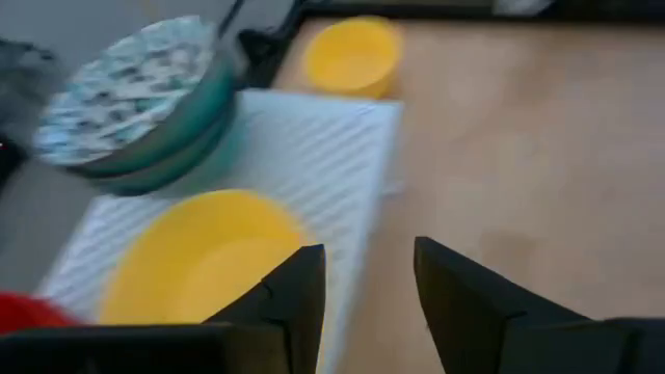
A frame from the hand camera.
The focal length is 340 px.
Question: Which one is farther, camera-wise: the point at (135, 59) or the point at (572, 341)?
1) the point at (135, 59)
2) the point at (572, 341)
Answer: 1

Question: When you look at this picture and think about how far things are from the camera, which would you say is nearer, the point at (646, 208) or the point at (230, 274)?
1) the point at (230, 274)
2) the point at (646, 208)
Answer: 1

Question: What's the distance to the point at (169, 181) from the camera position?
1) 0.13 m
2) 0.19 m
Answer: 2

Question: Compute the depth of the point at (603, 305) in camera coordinates.
1) 0.20 m
2) 0.14 m
3) 0.28 m
Answer: 3

